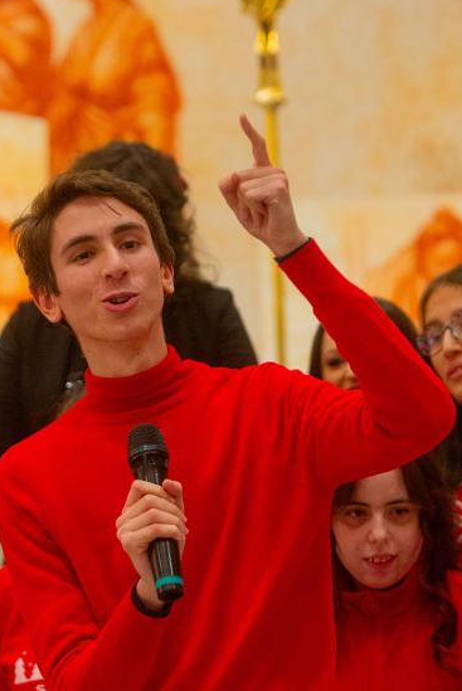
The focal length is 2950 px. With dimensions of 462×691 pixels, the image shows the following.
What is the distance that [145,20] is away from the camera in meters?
17.8

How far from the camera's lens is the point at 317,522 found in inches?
158

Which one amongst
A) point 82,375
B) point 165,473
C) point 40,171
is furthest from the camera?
point 40,171

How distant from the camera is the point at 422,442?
379 centimetres

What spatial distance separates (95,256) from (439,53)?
15.4 metres

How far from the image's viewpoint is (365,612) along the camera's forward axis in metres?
5.53

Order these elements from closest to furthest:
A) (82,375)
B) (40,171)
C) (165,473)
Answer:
(165,473) < (82,375) < (40,171)

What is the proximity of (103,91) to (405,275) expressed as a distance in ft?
8.14

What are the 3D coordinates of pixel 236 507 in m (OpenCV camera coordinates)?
(0.01, 0.22, 3.97)

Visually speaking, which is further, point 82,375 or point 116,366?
point 82,375

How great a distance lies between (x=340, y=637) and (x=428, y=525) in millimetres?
268

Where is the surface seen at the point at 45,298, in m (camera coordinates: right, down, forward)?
(-0.27, -0.07, 4.37)

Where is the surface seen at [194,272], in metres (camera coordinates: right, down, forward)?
(-0.08, -0.17, 6.76)

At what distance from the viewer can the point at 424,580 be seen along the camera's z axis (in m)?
5.51

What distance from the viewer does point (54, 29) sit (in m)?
17.4

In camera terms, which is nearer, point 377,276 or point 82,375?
point 82,375

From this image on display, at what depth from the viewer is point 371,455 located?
3844mm

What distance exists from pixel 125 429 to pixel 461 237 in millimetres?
15219

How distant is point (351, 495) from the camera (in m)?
5.49

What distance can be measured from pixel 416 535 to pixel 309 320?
12.6m

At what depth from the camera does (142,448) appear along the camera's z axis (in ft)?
11.9

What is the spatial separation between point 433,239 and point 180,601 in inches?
601
